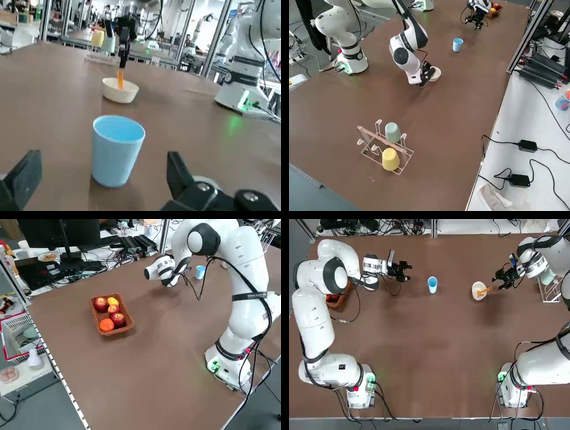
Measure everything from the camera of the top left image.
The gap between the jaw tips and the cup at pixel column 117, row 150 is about 13.5 centimeters.
